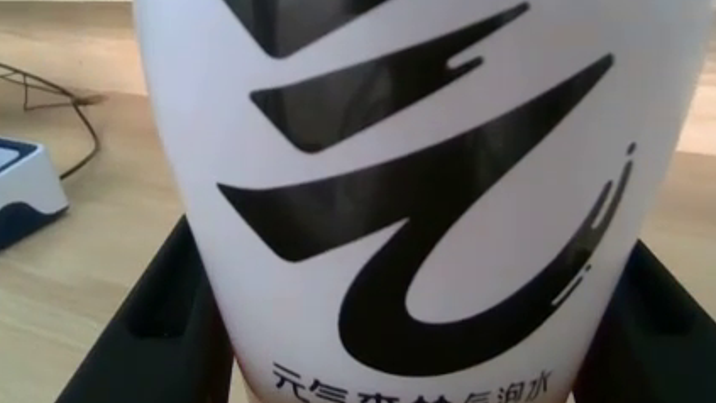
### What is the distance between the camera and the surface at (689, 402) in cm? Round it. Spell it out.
Seven centimetres

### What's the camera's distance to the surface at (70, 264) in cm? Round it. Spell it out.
Forty-five centimetres

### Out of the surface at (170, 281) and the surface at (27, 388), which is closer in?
The surface at (170, 281)

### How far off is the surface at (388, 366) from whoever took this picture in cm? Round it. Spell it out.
Seven centimetres

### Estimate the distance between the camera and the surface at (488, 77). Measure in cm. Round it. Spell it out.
Five centimetres

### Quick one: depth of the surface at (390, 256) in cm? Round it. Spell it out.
Six centimetres

